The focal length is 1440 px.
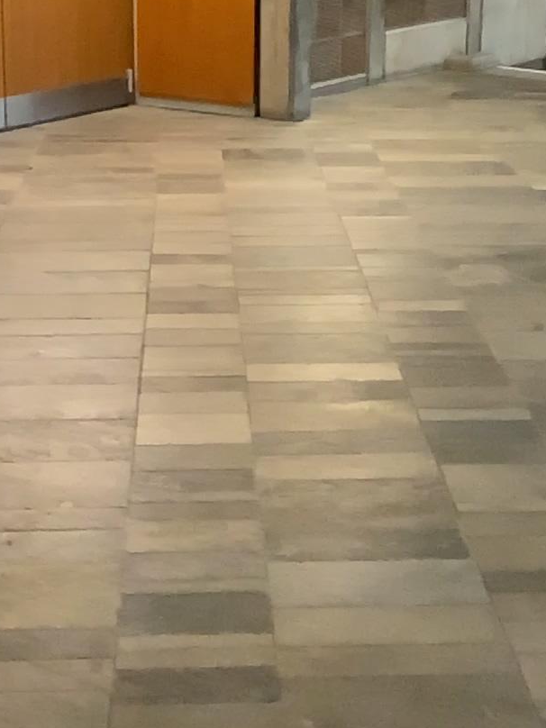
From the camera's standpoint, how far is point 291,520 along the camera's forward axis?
3.33 meters

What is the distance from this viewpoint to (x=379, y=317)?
460cm

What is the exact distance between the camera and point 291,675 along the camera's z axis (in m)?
2.75

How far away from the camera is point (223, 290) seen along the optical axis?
4821mm

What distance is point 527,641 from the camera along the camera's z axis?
2869 mm

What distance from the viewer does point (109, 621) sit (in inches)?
115

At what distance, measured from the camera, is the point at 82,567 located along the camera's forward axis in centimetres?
312
